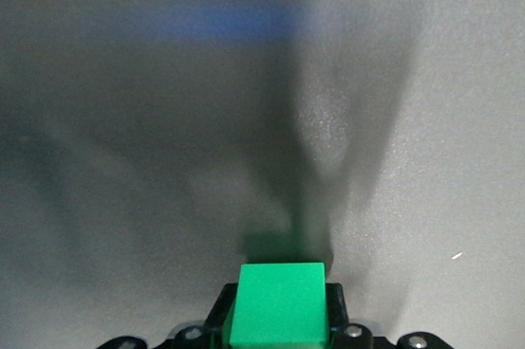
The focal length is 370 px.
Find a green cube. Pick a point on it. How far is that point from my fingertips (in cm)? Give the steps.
Where the fingertips would meet: pixel (283, 320), depth ≈ 16.4 cm
Green cube: pixel (279, 334), depth ≈ 12.2 cm
Ahead = object depth − fingertip depth = 12.2 − 16.4 = -4.2 cm
Right of the fingertips ≈ 0.1 cm
Down from the fingertips ≈ -1.1 cm
Total distance = √(ahead² + right² + down²) = √((-4.2)² + 0.1² + (-1.1)²) = 4.3 cm
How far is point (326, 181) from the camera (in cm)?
13.3
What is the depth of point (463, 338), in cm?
20.3
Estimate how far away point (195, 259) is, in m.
0.15
